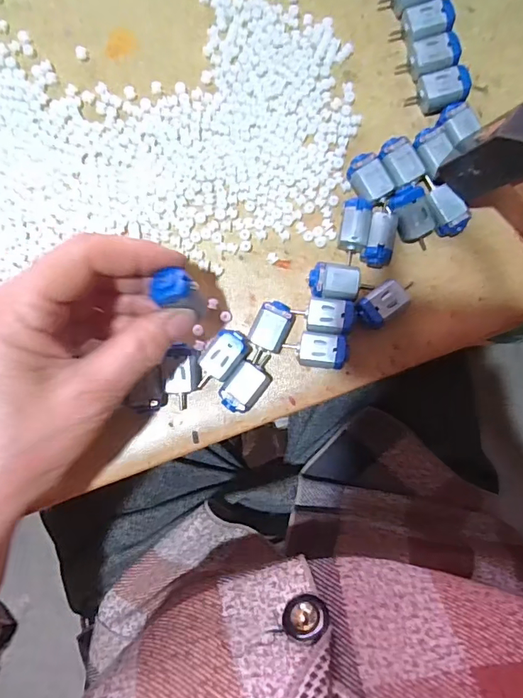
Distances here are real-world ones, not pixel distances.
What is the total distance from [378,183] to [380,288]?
0.192 ft

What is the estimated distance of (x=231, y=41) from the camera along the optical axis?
27.7 centimetres

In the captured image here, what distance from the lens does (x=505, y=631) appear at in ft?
0.74

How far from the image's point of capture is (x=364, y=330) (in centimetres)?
28.1

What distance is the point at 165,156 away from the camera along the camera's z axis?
0.27 metres

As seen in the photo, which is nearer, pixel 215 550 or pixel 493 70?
pixel 493 70

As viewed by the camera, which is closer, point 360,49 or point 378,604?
point 378,604

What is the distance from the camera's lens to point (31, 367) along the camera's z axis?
0.618 ft

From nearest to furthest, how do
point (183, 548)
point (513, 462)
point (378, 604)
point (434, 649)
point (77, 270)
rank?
1. point (77, 270)
2. point (434, 649)
3. point (378, 604)
4. point (183, 548)
5. point (513, 462)

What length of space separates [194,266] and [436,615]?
8.84 inches

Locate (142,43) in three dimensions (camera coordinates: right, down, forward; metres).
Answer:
(-0.070, -0.180, 0.281)

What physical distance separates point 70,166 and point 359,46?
18.4 cm

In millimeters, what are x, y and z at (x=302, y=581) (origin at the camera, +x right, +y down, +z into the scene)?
(22, 128, 262)

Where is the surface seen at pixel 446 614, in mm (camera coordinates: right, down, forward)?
(93, 134, 239)

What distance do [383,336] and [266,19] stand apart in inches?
7.76

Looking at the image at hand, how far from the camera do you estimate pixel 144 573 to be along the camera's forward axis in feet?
1.15

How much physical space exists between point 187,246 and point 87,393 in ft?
0.37

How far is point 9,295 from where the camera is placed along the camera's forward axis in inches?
7.29

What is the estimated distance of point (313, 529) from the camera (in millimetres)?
343

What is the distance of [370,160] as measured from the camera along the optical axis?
0.27m

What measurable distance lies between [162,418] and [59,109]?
0.616 feet

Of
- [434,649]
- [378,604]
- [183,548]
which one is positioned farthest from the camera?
[183,548]

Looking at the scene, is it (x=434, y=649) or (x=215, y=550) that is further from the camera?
(x=215, y=550)
